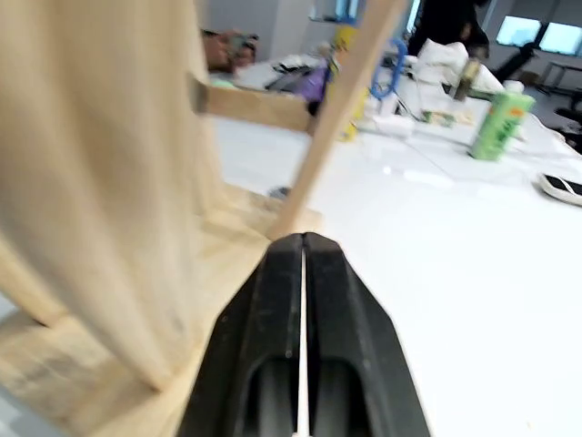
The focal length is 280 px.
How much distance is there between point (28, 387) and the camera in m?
0.165

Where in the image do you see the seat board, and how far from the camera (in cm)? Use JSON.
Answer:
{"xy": [100, 364], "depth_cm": 17.7}

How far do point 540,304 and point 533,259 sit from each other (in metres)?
0.078

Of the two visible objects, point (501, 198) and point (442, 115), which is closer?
point (501, 198)

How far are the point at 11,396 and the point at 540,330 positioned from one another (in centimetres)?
39.0

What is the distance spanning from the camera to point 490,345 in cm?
21.8

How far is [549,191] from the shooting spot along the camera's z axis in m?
0.443

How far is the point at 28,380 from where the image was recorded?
16.8cm

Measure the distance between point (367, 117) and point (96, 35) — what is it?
63.2 centimetres

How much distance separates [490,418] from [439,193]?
0.322m

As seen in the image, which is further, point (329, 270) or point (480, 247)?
point (480, 247)

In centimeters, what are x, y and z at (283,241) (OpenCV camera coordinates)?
(-0.4, 0.3, 8.6)

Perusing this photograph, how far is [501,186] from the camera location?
467mm

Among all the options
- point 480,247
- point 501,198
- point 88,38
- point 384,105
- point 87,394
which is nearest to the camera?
point 88,38

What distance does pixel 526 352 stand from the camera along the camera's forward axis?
21.5 centimetres

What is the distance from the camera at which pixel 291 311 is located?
0.062 metres

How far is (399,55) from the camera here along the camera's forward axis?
1.644 ft

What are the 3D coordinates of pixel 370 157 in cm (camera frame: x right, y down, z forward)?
(14.2, -14.1, 52.0)
